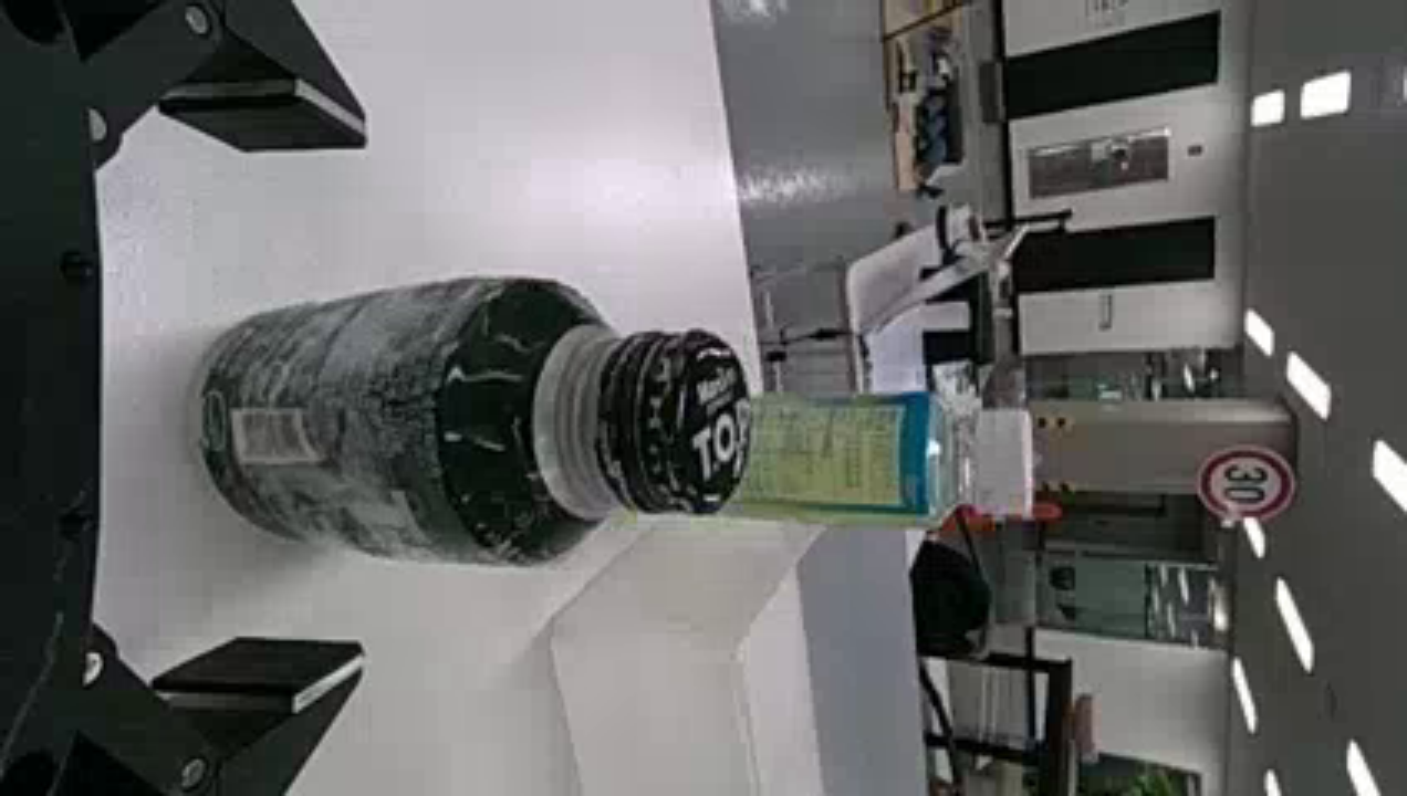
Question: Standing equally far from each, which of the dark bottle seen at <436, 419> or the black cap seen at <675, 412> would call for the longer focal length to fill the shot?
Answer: the black cap

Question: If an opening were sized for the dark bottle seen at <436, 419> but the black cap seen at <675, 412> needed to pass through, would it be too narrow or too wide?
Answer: too wide

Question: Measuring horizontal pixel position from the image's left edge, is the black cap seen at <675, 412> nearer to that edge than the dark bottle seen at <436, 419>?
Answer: no

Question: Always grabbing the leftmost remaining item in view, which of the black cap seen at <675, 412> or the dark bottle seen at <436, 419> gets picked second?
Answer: the black cap

